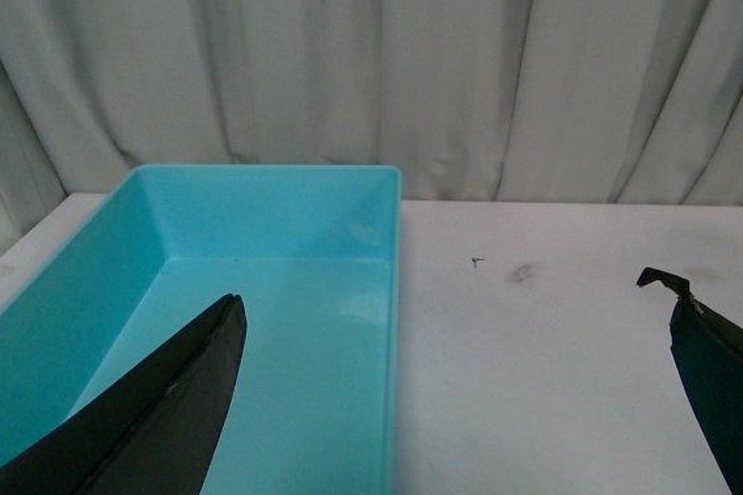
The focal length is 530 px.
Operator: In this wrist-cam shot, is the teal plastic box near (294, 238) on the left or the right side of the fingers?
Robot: Looks like left.
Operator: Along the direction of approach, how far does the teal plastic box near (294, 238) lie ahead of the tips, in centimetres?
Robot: 33.2cm in the pointing direction.
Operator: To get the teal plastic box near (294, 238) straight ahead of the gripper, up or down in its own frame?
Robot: Shift down.
